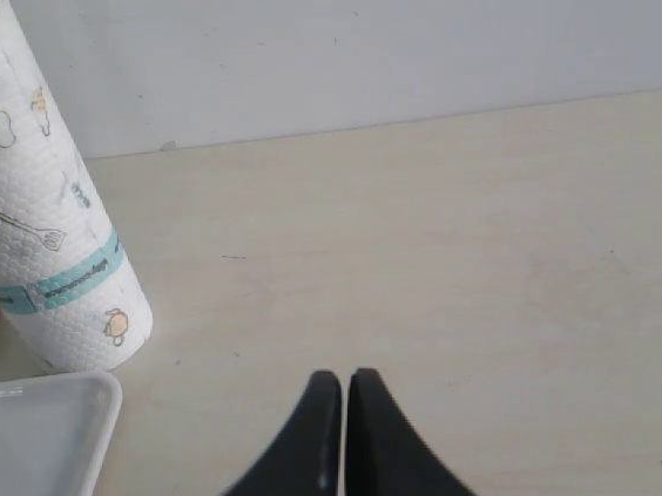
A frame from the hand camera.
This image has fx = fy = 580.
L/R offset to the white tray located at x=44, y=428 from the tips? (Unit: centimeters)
18.6 cm left.

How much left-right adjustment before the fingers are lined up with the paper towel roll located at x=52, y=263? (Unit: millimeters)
171 mm left.

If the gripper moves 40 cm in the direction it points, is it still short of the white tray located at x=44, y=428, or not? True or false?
False.

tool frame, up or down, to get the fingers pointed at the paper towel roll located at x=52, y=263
Down.

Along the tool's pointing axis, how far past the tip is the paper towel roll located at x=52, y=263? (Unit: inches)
8.6 in.

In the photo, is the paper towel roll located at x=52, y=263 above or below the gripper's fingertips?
Above.

